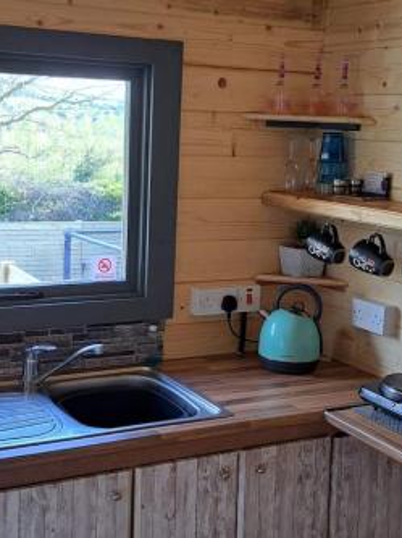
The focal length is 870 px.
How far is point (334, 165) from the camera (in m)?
2.648
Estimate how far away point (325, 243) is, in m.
2.543
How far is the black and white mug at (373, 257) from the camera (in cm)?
239.3
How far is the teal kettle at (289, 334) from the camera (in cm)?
257.6
